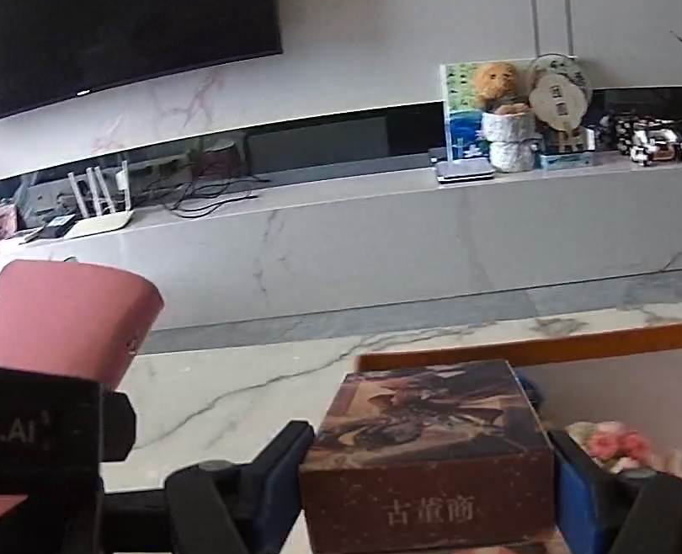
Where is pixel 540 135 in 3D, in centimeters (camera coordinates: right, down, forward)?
(53.7, -39.2, 164.0)

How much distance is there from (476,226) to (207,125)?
2.768 feet

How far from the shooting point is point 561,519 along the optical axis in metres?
0.108

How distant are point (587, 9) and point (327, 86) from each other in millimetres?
785

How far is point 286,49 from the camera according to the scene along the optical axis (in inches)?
67.84

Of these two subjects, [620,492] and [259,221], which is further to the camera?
[259,221]

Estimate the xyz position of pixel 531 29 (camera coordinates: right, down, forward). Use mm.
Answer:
(526, -714, 1649)

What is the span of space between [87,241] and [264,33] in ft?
2.471

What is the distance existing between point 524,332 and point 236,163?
4.723 ft

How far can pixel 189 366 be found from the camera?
643 millimetres

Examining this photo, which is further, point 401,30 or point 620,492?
point 401,30

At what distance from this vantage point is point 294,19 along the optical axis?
168.9 cm

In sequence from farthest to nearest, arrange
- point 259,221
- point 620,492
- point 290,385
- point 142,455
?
1. point 259,221
2. point 290,385
3. point 142,455
4. point 620,492

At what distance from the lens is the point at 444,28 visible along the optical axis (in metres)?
1.669

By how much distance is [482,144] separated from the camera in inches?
68.76

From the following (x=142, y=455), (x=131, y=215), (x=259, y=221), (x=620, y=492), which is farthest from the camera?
(x=131, y=215)

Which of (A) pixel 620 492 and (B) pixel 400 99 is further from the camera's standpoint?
(B) pixel 400 99

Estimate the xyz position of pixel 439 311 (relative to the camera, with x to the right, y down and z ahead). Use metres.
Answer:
(0.255, 0.088, 1.622)

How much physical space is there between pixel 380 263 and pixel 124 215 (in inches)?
30.55

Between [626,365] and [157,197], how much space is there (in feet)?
5.663

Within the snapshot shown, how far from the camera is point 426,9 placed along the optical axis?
1.655 m

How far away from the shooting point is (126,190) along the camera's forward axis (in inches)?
72.11

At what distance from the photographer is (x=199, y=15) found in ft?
5.217
